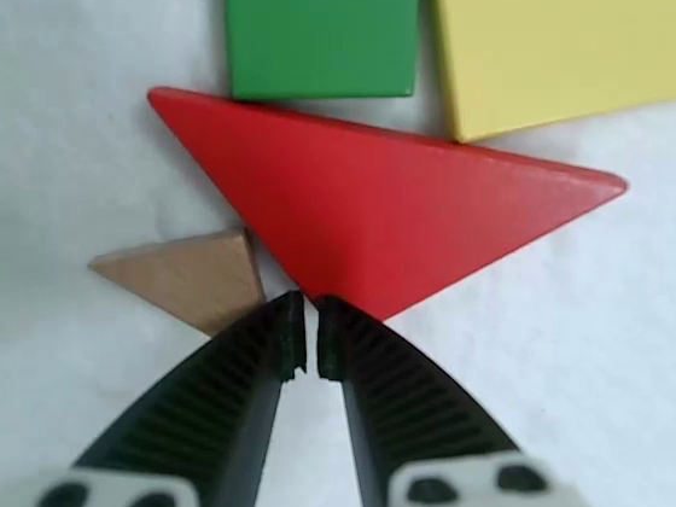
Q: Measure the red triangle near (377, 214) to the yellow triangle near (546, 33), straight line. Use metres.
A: Approximately 0.044 metres
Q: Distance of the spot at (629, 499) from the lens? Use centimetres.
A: Approximately 14.9 centimetres
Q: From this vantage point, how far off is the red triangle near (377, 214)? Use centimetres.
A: Approximately 10.9 centimetres
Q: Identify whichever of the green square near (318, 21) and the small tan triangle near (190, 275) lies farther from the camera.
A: The small tan triangle
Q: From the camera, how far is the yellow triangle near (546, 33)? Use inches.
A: Approximately 3.7 inches
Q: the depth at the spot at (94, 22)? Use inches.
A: Approximately 4.1 inches
